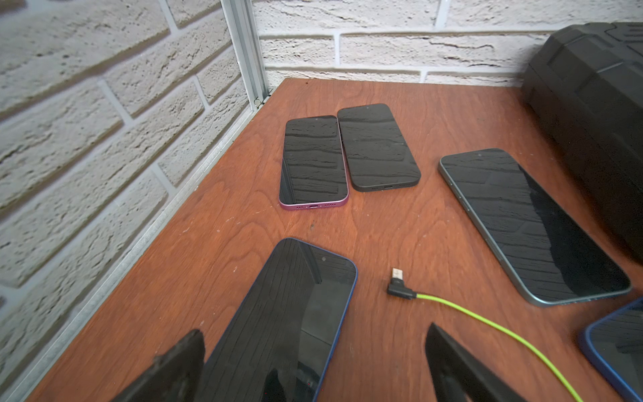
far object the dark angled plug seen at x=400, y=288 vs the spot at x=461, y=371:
The dark angled plug seen at x=400, y=288
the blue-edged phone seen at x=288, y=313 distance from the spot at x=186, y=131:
9.9 inches
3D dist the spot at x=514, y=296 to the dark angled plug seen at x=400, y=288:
3.2 inches
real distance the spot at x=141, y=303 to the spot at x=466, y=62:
21.3 inches
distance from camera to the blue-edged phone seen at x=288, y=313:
6.4 inches
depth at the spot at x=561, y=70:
9.9 inches
